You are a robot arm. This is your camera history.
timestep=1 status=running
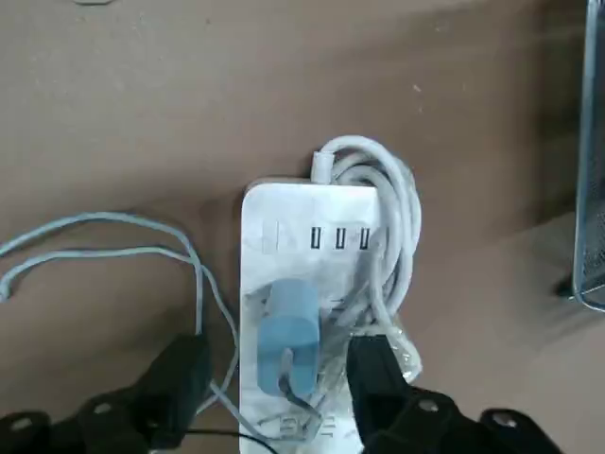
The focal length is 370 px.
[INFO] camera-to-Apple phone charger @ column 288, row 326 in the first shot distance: 0.16 metres
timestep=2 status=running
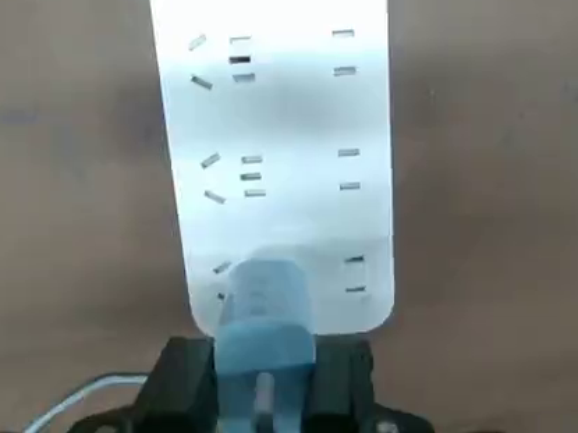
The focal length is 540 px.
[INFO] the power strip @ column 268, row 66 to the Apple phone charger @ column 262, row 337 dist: 0.10 metres
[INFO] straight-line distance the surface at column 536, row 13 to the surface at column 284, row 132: 0.11 metres
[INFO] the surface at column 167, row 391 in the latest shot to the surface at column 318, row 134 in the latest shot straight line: 0.11 metres
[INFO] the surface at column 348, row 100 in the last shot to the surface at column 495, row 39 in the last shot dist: 0.07 metres
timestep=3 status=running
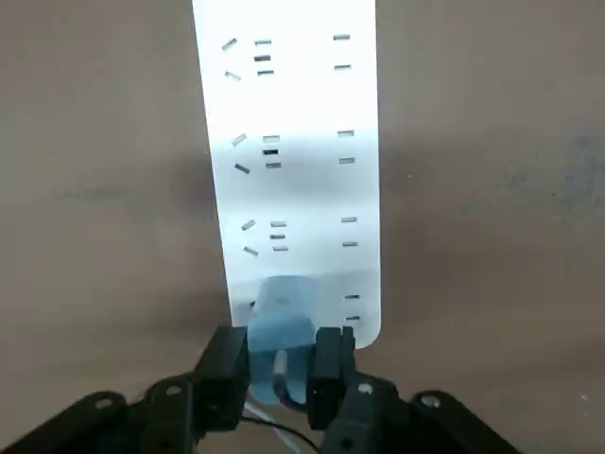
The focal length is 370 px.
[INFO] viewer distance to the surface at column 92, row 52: 0.18 metres
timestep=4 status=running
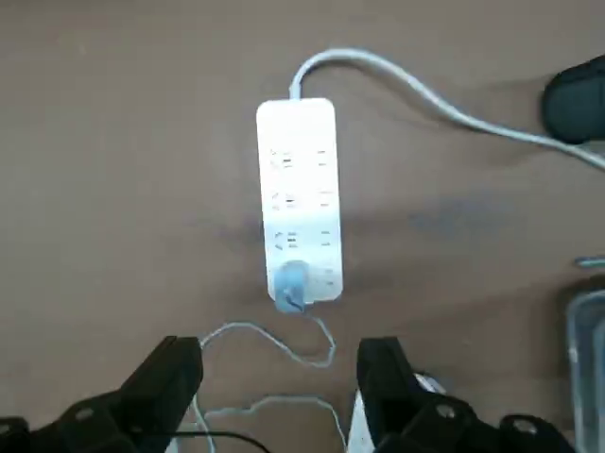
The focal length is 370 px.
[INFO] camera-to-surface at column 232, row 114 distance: 0.40 metres
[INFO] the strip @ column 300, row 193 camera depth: 0.38 metres
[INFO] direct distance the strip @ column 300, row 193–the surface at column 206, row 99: 0.15 metres
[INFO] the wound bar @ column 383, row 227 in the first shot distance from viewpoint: 0.20 metres
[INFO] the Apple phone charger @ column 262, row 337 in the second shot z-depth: 0.13 metres
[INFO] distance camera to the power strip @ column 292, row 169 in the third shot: 0.18 metres
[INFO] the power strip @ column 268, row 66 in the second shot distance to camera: 0.19 metres
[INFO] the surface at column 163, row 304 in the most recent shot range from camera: 0.42 metres
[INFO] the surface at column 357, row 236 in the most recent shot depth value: 0.41 metres
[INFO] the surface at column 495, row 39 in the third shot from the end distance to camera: 0.20 metres
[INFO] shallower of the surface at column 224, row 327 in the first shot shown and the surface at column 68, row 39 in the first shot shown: The surface at column 68, row 39 in the first shot shown
